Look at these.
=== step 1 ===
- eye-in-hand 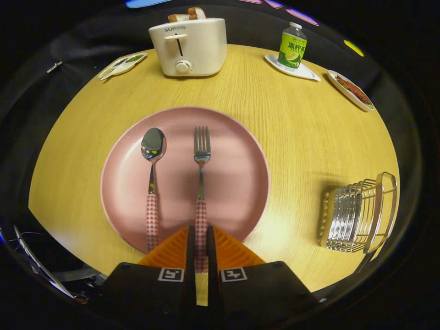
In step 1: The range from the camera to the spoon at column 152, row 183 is 16.8 centimeters.
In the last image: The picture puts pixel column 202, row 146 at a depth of 19.2 centimeters.
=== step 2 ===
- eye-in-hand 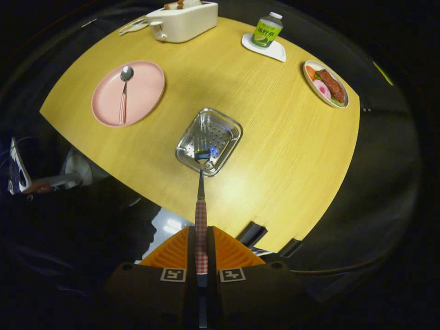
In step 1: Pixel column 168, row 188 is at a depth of 17.5 centimeters.
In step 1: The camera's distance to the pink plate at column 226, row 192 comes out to 17.3 centimeters.
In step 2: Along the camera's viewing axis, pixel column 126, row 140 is 29.5 centimeters out.
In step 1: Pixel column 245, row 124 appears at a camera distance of 21.7 centimeters.
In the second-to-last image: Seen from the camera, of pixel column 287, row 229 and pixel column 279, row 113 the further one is pixel column 279, row 113.
